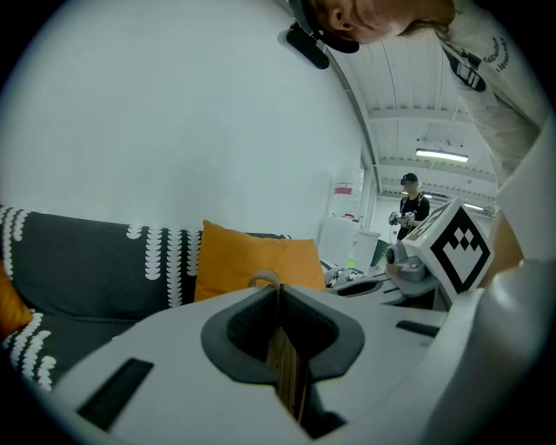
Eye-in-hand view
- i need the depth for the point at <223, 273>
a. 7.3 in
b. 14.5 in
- b. 14.5 in
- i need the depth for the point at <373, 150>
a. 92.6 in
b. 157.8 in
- a. 92.6 in
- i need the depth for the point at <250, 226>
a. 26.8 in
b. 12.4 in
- a. 26.8 in
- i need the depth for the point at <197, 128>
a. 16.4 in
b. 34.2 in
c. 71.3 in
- a. 16.4 in
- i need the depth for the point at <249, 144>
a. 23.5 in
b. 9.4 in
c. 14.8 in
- a. 23.5 in
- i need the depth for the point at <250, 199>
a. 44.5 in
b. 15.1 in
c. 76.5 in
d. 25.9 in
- d. 25.9 in
